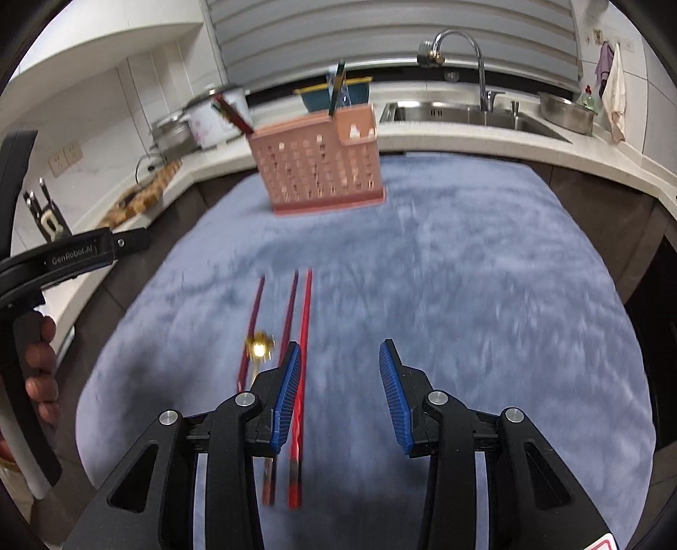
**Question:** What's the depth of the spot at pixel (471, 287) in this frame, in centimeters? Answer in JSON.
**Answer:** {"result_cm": 23.4}

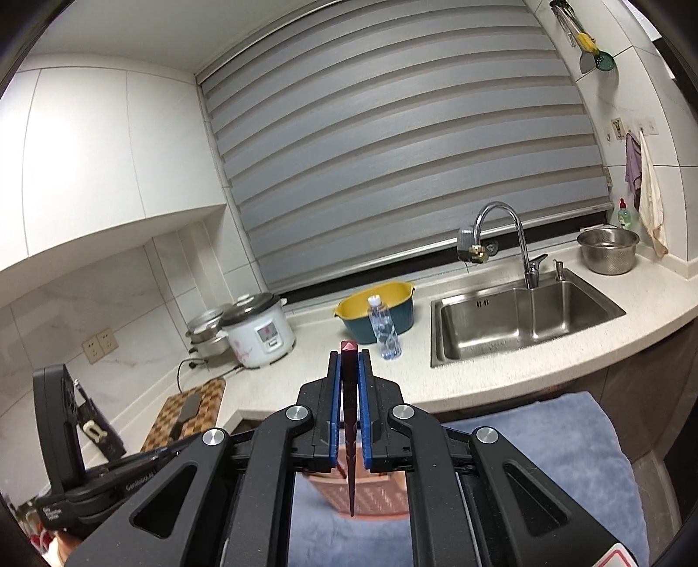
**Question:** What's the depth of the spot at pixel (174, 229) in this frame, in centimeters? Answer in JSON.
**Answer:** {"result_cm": 107.3}

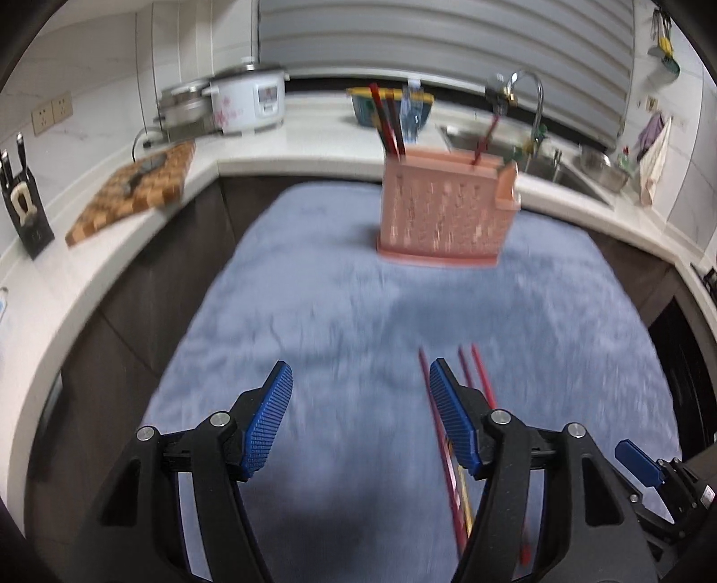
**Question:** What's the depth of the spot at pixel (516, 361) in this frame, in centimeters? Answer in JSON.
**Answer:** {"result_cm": 26.1}

